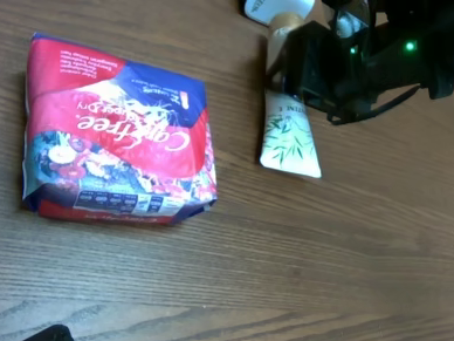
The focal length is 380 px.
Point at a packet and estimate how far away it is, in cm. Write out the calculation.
Position in the image: (119, 135)
Edge pixels: (25, 125), (211, 135)
Apparent span = sqrt((211 - 25)^2 + (135 - 125)^2) = 186 px
Actual span ≈ 12.9 cm
Distance from the camera = focal length * actual span / apparent span = 380 * 12.9 / 186 = 26.4 cm
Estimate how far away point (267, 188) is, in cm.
40.6
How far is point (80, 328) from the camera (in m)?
0.261
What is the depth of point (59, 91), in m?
0.247
